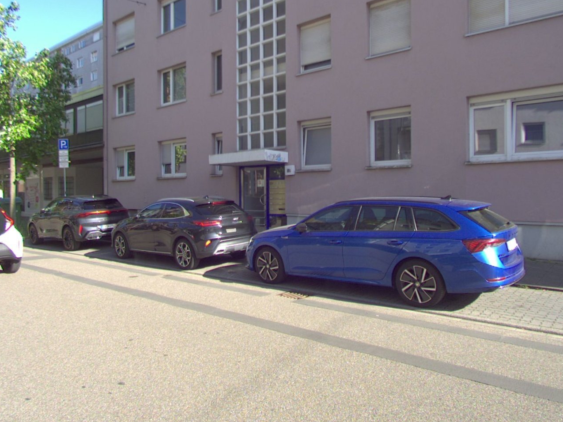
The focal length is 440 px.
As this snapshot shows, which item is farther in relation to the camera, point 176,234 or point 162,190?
point 162,190

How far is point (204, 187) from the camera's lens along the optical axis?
603 inches

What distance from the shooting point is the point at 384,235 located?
6.44m

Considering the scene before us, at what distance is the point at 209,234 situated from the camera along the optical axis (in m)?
9.00

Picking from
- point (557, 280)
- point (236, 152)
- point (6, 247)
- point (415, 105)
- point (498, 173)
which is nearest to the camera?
point (557, 280)

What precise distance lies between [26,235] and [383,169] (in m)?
8.10

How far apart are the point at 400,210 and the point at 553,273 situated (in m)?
3.44

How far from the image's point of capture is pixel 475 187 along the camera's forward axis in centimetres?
981

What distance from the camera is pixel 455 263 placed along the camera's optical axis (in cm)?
584

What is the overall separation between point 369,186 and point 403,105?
2.11 metres

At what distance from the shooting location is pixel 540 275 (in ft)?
30.2

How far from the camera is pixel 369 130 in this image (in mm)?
11510

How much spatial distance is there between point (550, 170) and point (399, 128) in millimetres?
5706

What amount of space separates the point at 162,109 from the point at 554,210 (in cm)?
1322

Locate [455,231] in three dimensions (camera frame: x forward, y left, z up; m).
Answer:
(5.92, -2.27, -0.26)

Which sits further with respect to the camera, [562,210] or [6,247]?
[562,210]

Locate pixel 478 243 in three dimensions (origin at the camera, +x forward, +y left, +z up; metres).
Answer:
(5.78, -2.50, -0.40)

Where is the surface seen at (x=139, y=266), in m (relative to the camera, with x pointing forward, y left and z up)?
(10.11, 3.31, -1.24)

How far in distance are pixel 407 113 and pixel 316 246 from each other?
534 centimetres

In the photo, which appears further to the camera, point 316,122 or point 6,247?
point 316,122

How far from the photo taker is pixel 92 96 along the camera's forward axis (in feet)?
78.8

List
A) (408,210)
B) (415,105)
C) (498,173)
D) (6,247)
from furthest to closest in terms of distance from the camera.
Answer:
(415,105) → (498,173) → (6,247) → (408,210)

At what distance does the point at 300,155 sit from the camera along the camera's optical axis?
1295cm
